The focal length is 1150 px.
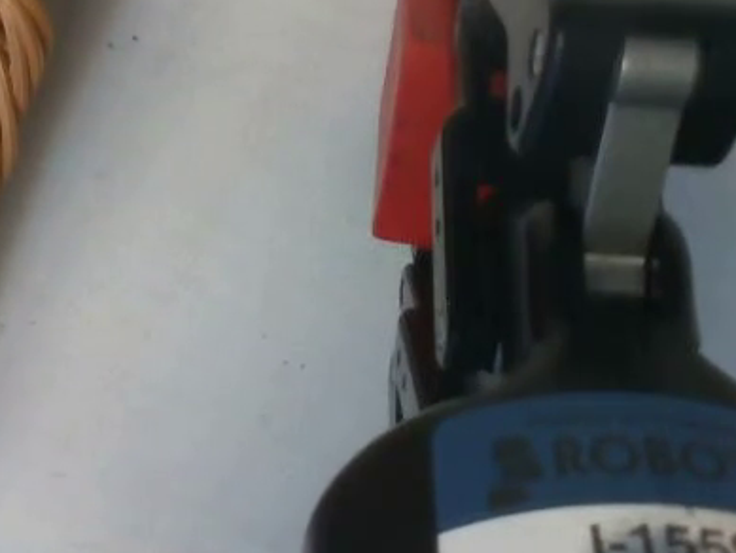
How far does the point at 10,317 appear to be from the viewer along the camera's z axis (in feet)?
1.101

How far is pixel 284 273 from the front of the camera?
0.318 meters

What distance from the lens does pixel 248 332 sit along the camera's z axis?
1.101 feet

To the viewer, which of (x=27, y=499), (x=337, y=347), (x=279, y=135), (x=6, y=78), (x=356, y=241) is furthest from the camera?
(x=27, y=499)

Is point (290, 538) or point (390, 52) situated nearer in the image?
point (390, 52)

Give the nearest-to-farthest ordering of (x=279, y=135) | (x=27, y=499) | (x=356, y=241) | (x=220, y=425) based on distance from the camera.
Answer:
(x=279, y=135) → (x=356, y=241) → (x=220, y=425) → (x=27, y=499)

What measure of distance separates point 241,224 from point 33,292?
69 millimetres

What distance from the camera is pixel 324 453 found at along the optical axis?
37.4cm

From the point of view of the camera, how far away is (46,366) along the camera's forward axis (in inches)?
13.80

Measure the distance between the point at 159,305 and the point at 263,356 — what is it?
35 millimetres

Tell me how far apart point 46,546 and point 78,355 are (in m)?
0.110

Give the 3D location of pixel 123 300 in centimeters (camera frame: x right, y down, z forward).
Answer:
(-7.0, 0.7, 32.8)

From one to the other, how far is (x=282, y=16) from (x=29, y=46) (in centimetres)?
7.6

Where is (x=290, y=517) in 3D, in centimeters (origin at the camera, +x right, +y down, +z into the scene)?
(-2.7, 8.3, 40.0)

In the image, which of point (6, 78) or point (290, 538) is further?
point (290, 538)

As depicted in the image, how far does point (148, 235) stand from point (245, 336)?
45mm

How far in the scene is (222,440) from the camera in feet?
1.221

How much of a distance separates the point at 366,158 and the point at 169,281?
72 millimetres

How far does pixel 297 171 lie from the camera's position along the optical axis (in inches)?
11.50

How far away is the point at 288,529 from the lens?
405mm

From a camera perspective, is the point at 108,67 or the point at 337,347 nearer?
the point at 108,67

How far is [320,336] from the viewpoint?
0.335 metres

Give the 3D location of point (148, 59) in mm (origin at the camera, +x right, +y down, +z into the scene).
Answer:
(-52, -52, 270)
